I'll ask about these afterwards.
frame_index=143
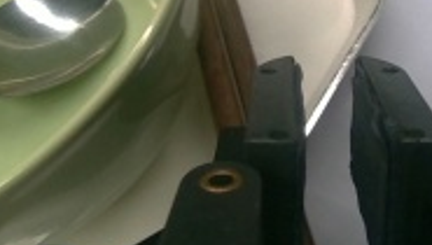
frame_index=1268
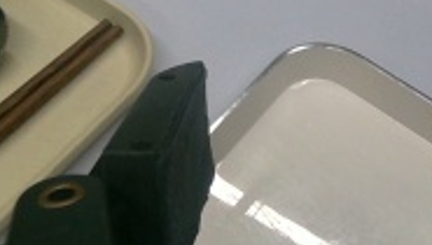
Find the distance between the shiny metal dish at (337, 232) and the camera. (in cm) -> 20.4cm
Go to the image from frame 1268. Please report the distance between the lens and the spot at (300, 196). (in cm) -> 21.1cm
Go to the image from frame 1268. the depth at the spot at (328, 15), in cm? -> 26.5cm
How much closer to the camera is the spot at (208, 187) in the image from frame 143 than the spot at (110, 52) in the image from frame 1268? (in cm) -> 16.6cm
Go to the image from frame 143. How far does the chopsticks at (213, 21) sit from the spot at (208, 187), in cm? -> 8.5cm
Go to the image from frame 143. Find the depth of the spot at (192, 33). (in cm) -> 10.7cm
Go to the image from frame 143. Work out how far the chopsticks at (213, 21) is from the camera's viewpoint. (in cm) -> 14.6cm
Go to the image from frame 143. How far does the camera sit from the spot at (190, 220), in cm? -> 6.4cm
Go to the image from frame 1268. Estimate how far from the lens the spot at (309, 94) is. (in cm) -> 23.8cm
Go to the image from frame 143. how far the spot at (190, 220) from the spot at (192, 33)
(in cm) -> 5.3cm
